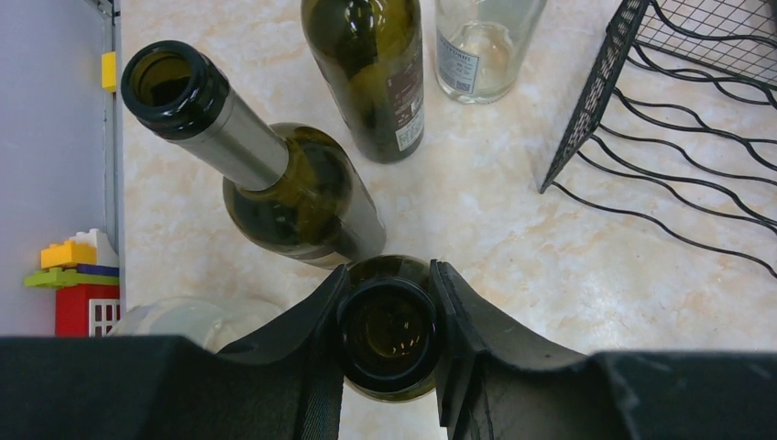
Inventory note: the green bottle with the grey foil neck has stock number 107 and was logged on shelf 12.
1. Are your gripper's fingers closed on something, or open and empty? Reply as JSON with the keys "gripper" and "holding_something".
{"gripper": "closed", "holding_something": true}
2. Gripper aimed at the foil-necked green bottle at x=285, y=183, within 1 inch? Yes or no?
no
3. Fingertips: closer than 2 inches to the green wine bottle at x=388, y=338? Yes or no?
yes
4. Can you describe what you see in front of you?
I'm looking down at a pale, marbled surface with several bottles on it, some of dark green glass and some clear or pale. A black wire rack with wavy bars is on the right, and some colourful toy bricks are on the left. My black gripper fingers are around the neck of a dark bottle at the bottom of the view.
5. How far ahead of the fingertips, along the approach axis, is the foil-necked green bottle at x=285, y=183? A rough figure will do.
2 inches
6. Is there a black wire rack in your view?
Yes, there is a black wire rack on the right.
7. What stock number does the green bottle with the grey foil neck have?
Its stock number is 107.
